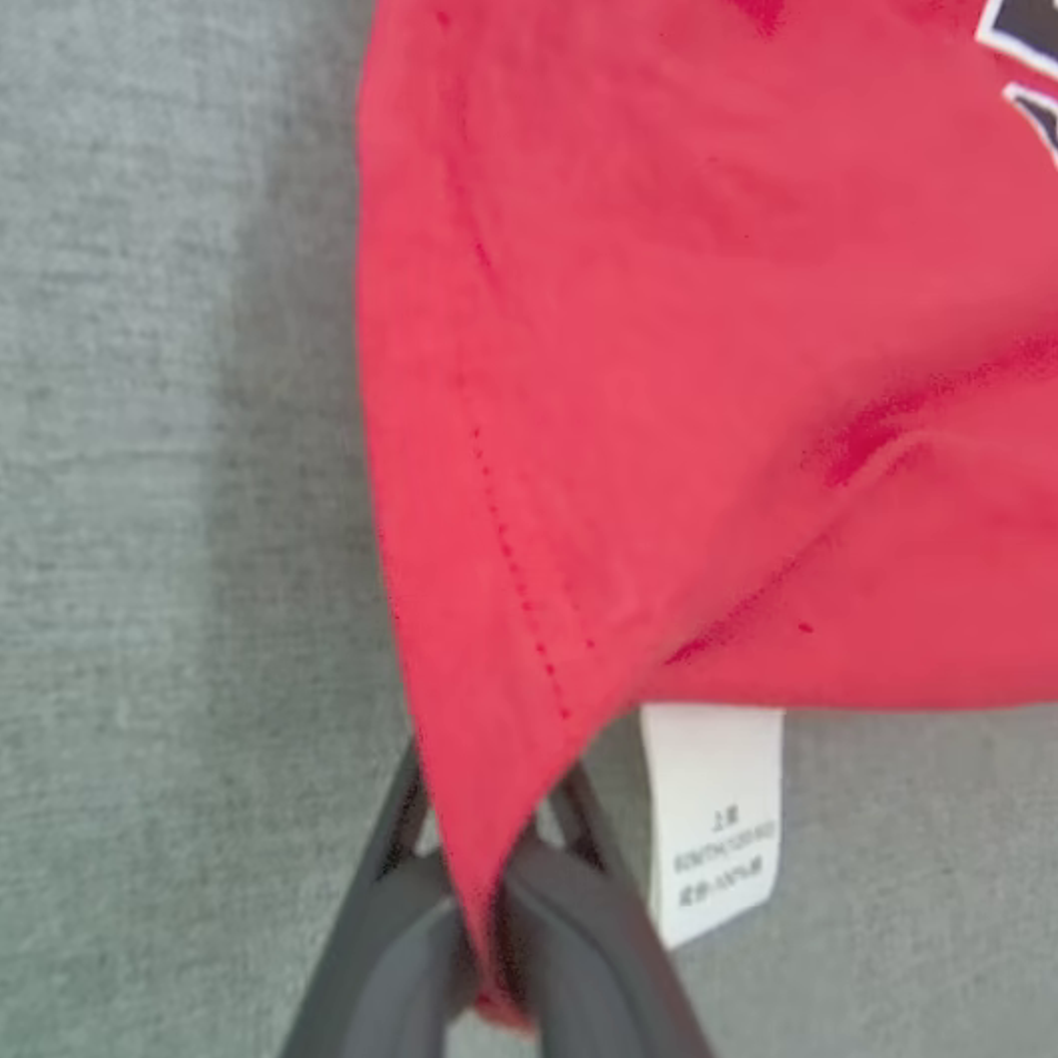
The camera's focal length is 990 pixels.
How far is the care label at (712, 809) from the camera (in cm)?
14.6
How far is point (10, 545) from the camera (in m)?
0.10
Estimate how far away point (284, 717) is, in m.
0.11
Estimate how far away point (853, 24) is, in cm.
16.0
